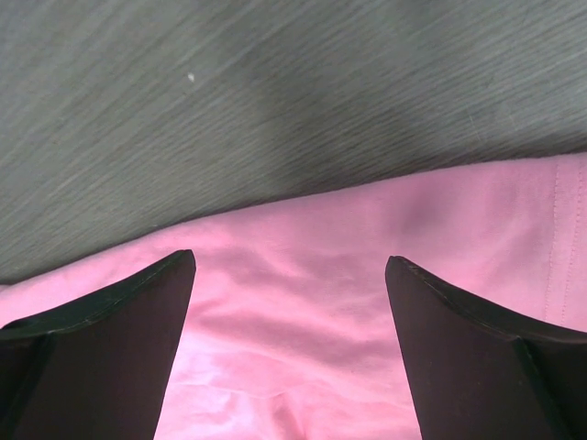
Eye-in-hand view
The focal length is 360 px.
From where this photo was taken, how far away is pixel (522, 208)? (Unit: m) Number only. 0.150
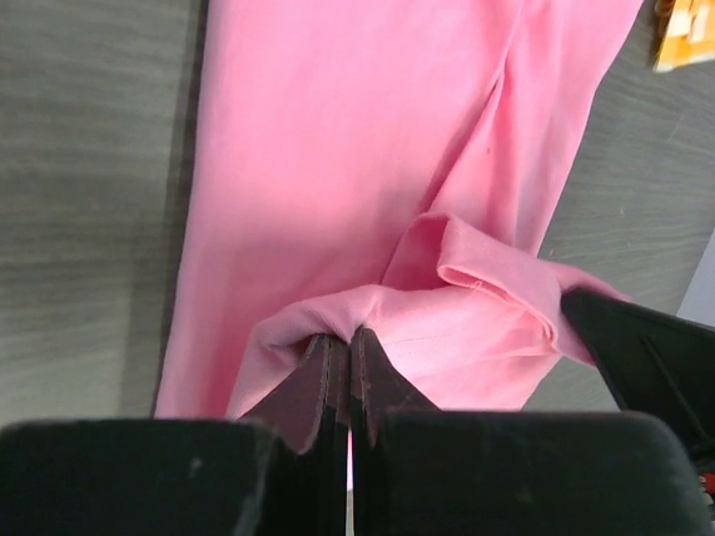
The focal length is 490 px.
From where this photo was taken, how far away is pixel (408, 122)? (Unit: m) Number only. 0.193
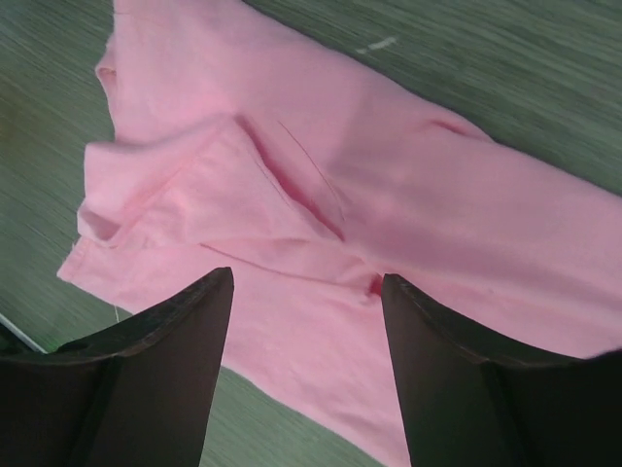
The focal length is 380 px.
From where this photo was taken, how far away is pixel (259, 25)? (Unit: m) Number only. 0.215
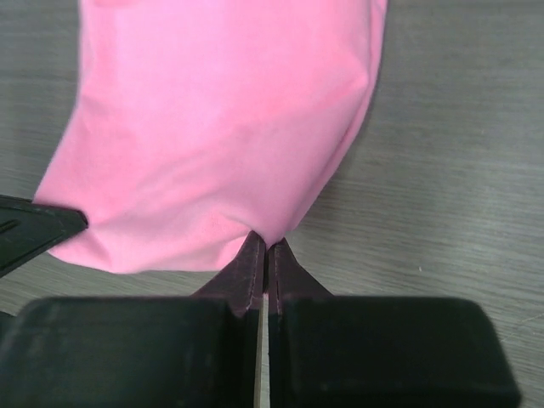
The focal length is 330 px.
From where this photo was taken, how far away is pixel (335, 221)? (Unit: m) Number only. 0.208
